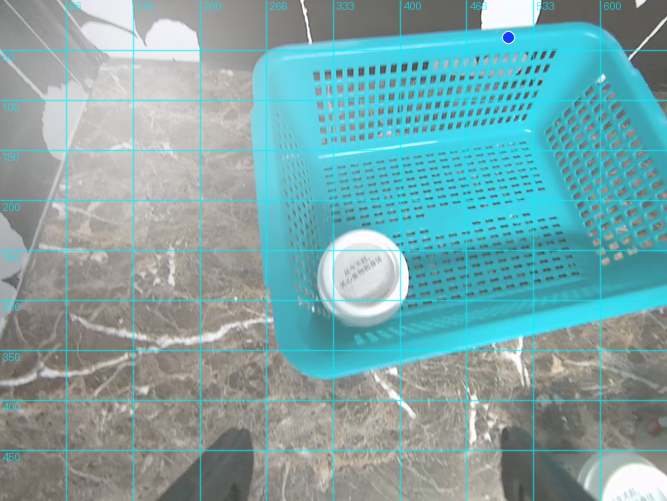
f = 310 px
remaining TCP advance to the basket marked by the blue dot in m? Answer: 0.292
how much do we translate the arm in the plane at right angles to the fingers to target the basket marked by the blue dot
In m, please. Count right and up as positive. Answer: [0.126, 0.133]
